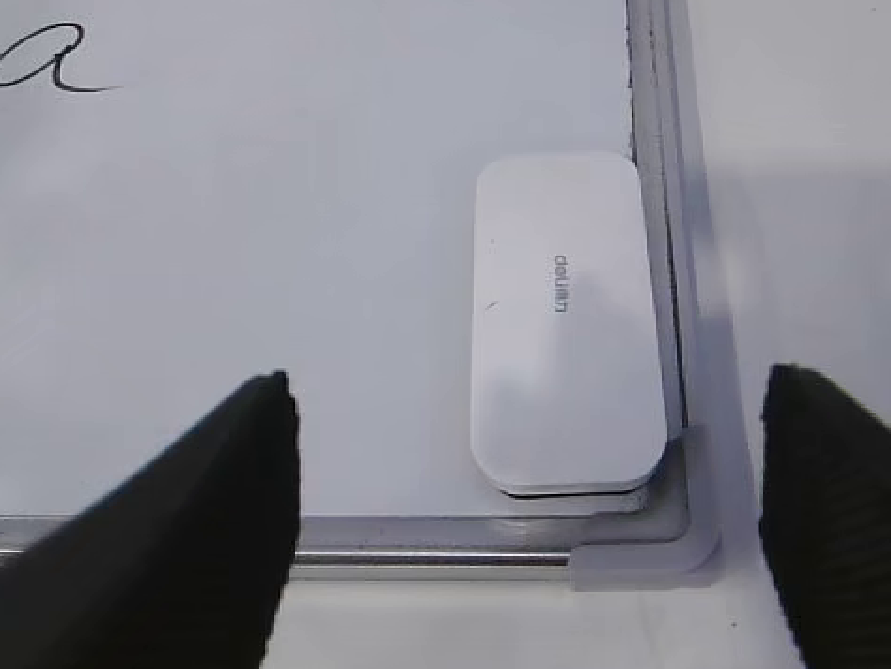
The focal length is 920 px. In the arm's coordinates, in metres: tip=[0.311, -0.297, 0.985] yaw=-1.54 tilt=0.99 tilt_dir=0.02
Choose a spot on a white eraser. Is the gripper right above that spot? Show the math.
White eraser: at (570, 420)
Going straight down, the gripper lands at: (508, 655)
Error right in the picture ≈ 0.019 m
Error up in the picture ≈ 0.063 m
Picture right, in the arm's axes = (cos(yaw), sin(yaw)) = (cos(-1.54), sin(-1.54)) = (0.031, -1.000)
Picture up, in the arm's axes = (-sin(yaw), cos(yaw)) = (1.000, 0.031)
Move = error right × picture right + error up × picture up = 0.019 × (0.031, -1.000) + 0.063 × (1.000, 0.031) = (0.064, -0.017) m
New position = tip + move = (0.311, -0.297) + (0.064, -0.017) = (0.375, -0.314) m
Distance to move = √(0.064² + (-0.017)²) = 0.066 m
Lined up (within 0.02 m)? 0.066 ≥ 0.02, so no
